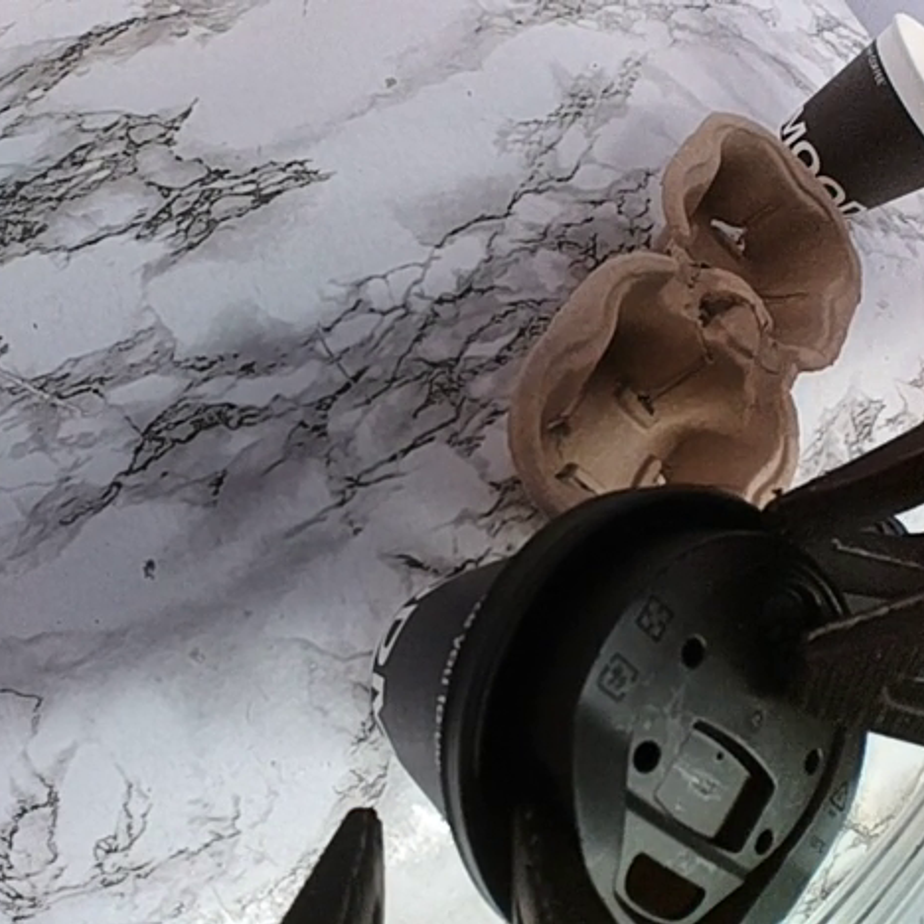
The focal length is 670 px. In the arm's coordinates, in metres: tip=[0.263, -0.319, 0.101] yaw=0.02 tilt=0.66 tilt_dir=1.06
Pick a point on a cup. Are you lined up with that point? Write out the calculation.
Cup: at (895, 127)
Where the gripper would land if lowered vertically: (446, 833)
Offset right in the image ≈ 0.240 m
Offset up in the image ≈ 0.231 m
Image right, in the arm's axes = (cos(yaw), sin(yaw)) = (cos(0.02), sin(0.02)) = (1.000, 0.020)
Image up, in the arm's axes = (-sin(yaw), cos(yaw)) = (-0.020, 1.000)
Move = offset right * image right + offset up * image up = 0.240 * (1.000, 0.020) + 0.231 * (-0.020, 1.000) = (0.235, 0.236) m
New position = tip + move = (0.263, -0.319) + (0.235, 0.236) = (0.498, -0.083) m
Length of the move = sqrt(0.235^2 + 0.236^2) = 0.333 m
Lined up (within 0.02 m)? 0.333 >= 0.02, so no
